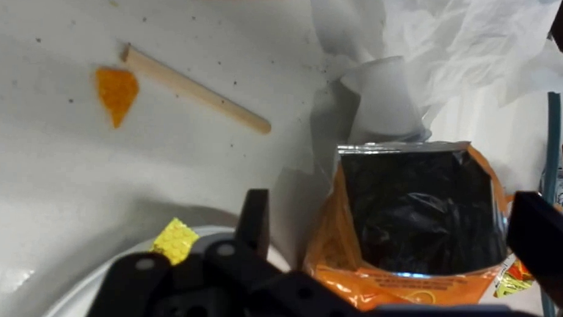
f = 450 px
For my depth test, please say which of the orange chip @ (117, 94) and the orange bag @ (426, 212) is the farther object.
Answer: The orange bag
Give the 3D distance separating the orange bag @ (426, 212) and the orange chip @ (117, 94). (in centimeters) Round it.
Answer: 14 centimeters
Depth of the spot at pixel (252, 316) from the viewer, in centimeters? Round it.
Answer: 10 centimeters
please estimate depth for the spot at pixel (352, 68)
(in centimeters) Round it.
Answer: 25 centimeters
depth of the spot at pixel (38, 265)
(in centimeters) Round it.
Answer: 16 centimeters
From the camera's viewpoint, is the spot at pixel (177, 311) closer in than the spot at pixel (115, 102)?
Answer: Yes
